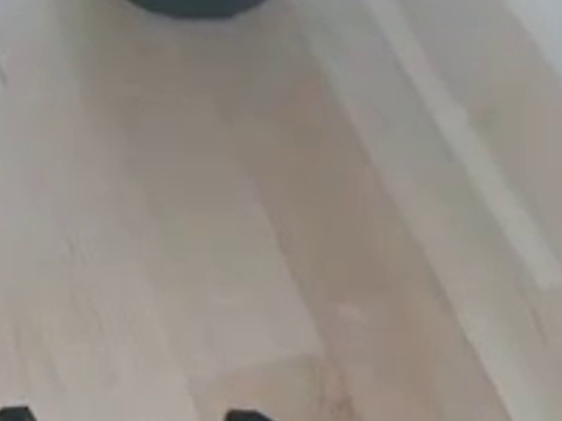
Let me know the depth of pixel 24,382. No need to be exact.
26 centimetres.
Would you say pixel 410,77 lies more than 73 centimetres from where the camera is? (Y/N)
N.
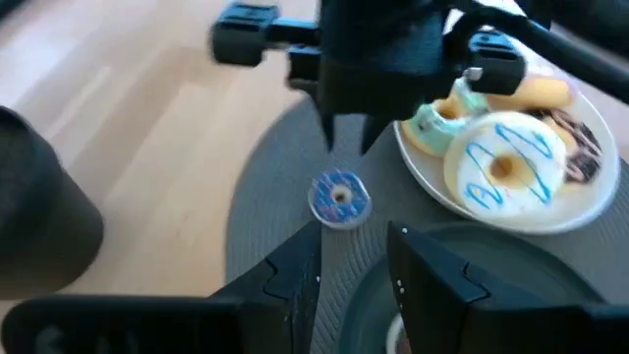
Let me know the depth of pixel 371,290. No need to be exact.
22 centimetres.
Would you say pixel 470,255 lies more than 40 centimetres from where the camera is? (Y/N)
N.
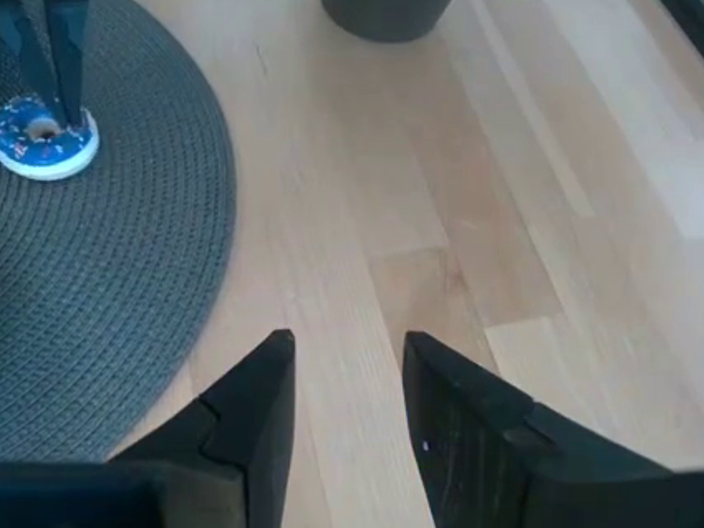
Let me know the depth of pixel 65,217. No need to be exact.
25 centimetres.
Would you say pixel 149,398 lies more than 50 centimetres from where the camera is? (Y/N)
N.
